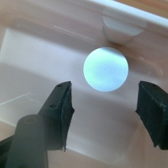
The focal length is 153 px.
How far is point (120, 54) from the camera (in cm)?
13.3
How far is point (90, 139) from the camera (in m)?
0.205
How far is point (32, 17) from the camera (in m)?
0.191
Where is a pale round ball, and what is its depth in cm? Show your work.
Pixel: (105, 69)
Edge pixels: (83, 69), (128, 69)
Apparent size = 128 - 83 = 45 px
Actual size ~ 4.0 cm
Distance = focal length * actual size / apparent size = 153 * 4.0 / 45 = 13.6 cm
